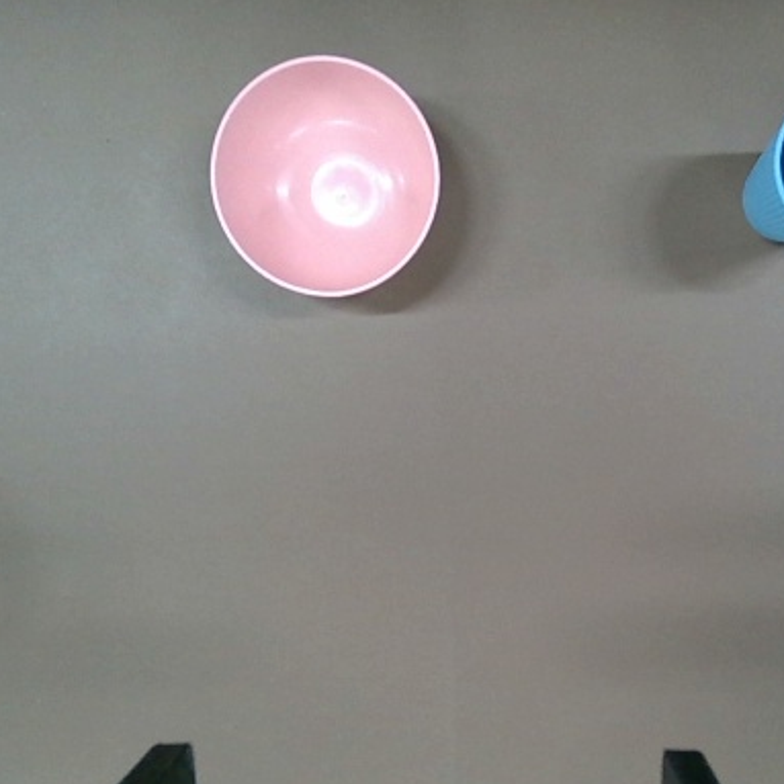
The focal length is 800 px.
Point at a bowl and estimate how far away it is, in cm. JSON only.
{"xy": [326, 177], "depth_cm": 50.0}
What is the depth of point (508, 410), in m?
0.532
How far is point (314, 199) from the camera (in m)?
0.503
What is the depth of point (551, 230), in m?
0.512
